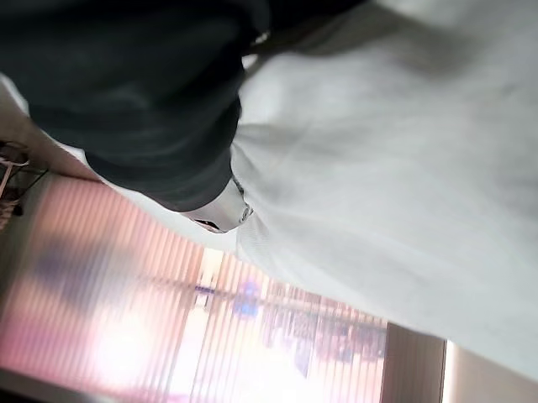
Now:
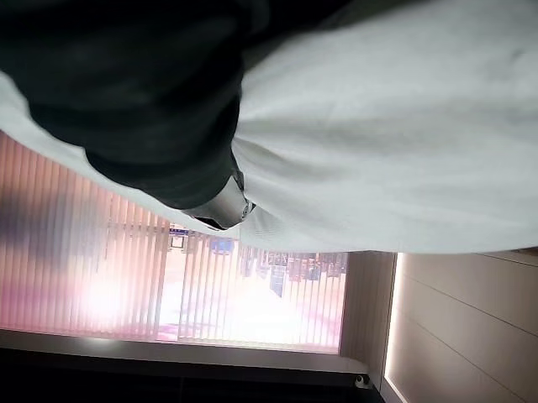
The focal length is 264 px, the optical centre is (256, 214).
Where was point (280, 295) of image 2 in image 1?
[305, 375]
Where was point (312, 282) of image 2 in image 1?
[343, 365]
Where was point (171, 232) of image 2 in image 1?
[196, 290]
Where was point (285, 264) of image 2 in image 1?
[312, 338]
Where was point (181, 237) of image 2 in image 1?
[206, 295]
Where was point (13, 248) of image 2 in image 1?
[48, 290]
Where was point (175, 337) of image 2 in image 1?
out of view
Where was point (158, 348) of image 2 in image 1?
out of view
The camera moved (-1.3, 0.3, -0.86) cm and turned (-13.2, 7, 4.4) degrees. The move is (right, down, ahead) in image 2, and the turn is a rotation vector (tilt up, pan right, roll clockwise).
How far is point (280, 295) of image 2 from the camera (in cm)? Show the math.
In image 1: (305, 375)
Lens distortion: small
Without the rotation = (305, 375) rotated by (13.2, -7, -4.4) degrees = (278, 296)
Parallax in x = 278 - 280 = -2 px, too small to triangulate
Depth by eye ≈ 139.1 cm
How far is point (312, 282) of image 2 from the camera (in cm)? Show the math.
In image 1: (343, 365)
Lens distortion: small
Without the rotation = (343, 365) rotated by (13.2, -7, -4.4) degrees = (310, 284)
Parallax in x = 310 - 312 = -2 px, too small to triangulate
Depth by eye ≈ 138.5 cm
